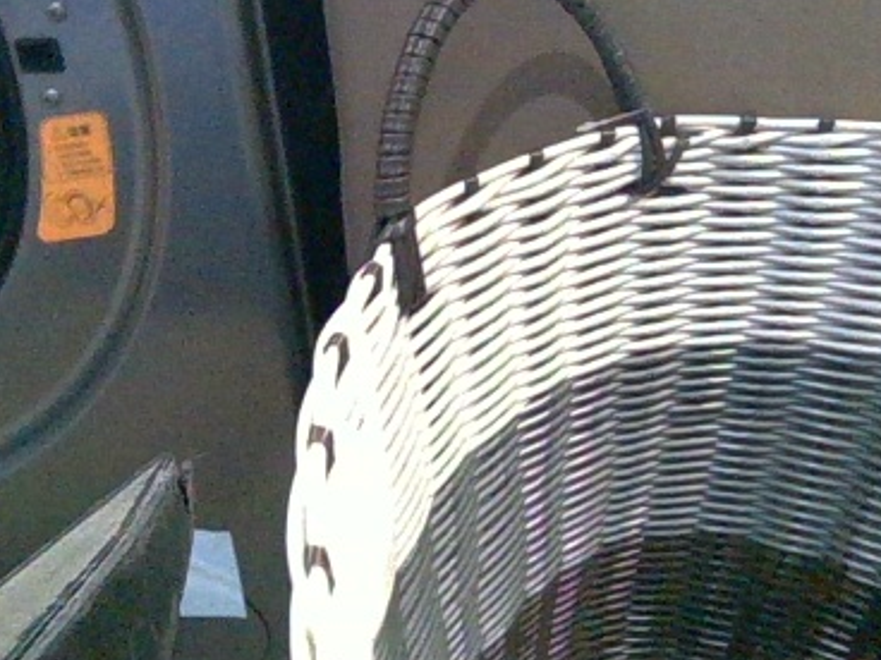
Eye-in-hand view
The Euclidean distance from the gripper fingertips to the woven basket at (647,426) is 14.2in.
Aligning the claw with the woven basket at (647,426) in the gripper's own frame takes 2.8in to the right and 8.8in down.
